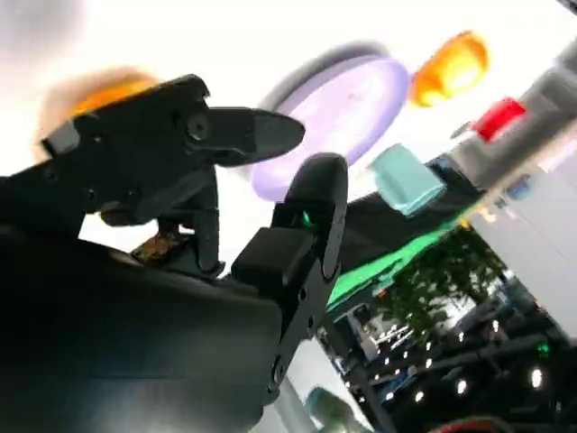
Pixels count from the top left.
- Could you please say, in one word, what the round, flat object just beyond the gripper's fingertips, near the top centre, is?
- Plate
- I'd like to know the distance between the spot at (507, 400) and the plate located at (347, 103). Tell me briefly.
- Approximately 17 feet.
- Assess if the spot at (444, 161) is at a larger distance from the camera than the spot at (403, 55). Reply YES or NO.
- YES
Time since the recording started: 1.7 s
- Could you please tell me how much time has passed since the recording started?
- 1.7 seconds have passed since the recording started.
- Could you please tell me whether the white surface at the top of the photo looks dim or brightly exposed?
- The white surface looks very brightly exposed, almost washed out.
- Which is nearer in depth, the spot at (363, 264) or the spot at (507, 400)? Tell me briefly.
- The spot at (363, 264), by the look of it.
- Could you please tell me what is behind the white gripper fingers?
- The gripper fingers are actually black rather than white, and a light-coloured plate is behind them.
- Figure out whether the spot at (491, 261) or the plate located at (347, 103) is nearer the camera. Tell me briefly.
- The plate located at (347, 103), I think.
